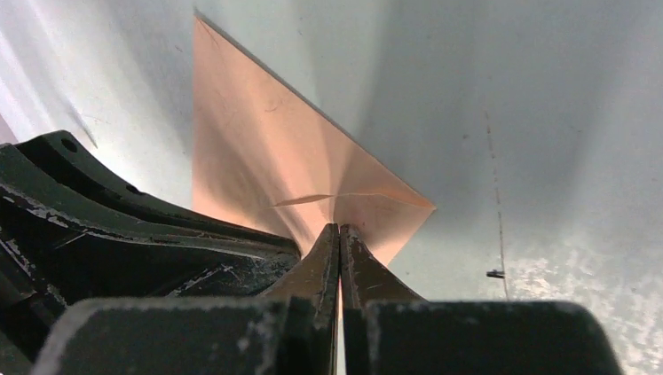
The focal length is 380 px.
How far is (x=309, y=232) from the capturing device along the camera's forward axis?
0.168 m

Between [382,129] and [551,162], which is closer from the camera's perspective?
[551,162]

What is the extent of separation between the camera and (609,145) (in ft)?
0.248

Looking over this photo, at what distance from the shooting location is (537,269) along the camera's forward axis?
4.02 inches

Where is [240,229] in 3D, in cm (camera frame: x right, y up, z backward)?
(-4.1, -1.9, -17.2)

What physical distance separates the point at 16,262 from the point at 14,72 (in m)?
0.337

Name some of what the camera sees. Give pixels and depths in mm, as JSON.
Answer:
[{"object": "envelope", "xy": [255, 139], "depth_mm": 157}]

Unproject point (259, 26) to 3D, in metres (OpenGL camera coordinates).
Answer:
(-0.023, 0.052, -0.123)

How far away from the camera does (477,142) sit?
0.310 feet

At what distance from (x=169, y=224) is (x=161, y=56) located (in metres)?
0.076

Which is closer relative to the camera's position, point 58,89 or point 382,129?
point 382,129

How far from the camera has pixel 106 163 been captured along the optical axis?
32.0 cm

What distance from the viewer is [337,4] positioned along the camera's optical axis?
3.94 inches

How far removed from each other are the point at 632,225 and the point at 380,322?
3.03 inches

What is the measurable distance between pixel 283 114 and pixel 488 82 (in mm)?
75

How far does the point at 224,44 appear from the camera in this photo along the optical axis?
14.0 cm

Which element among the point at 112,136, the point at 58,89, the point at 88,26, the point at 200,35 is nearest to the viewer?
the point at 200,35

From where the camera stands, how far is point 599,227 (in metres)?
0.085
